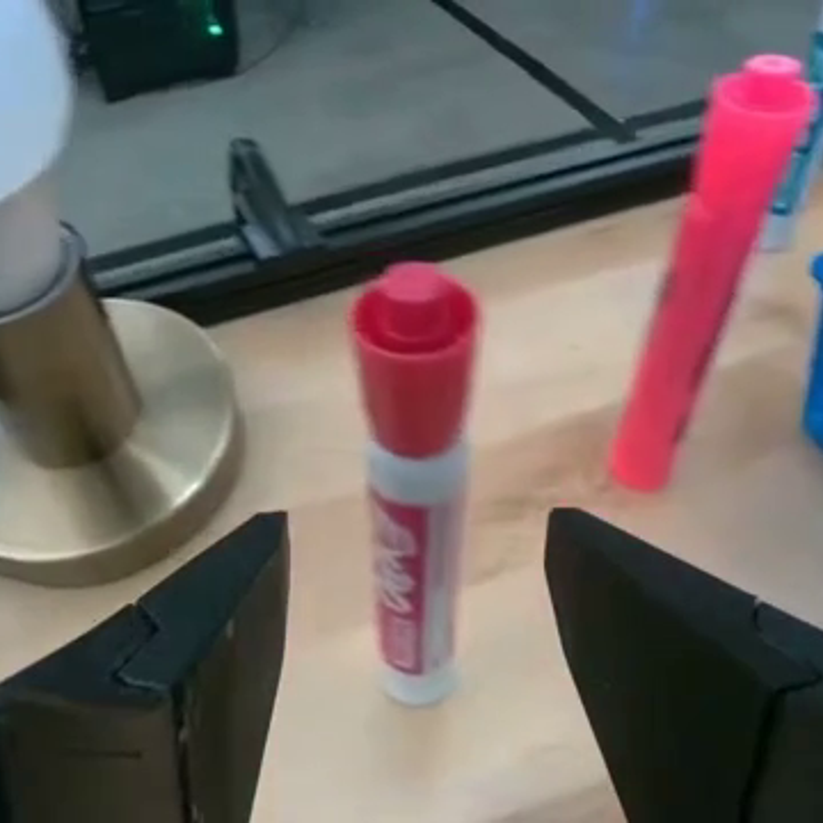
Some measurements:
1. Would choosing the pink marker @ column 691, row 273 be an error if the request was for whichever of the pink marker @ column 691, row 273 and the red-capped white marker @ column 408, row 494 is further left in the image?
yes
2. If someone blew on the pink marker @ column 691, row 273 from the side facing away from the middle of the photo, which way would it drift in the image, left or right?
left
